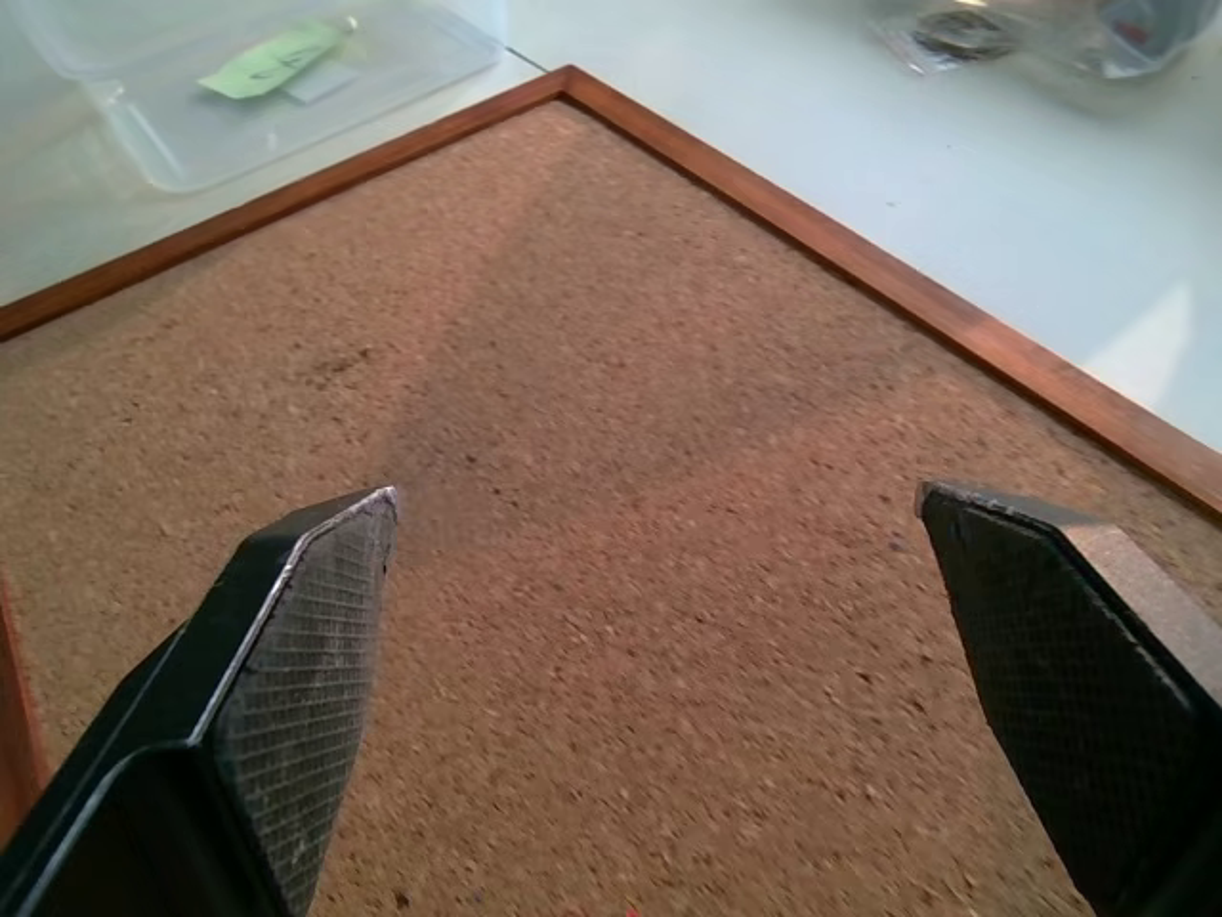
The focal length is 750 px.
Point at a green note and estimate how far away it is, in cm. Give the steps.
Location: (273, 62)
Edges: (218, 90), (339, 30)
Apparent size = sqrt((339 - 218)**2 + (90 - 30)**2) = 135 px
True size ~ 7.8 cm
Depth = focal length * true size / apparent size = 750 * 7.8 / 135 = 43.3 cm
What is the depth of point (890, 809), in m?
0.15
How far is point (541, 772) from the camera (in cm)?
16.4
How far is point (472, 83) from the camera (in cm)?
36.6
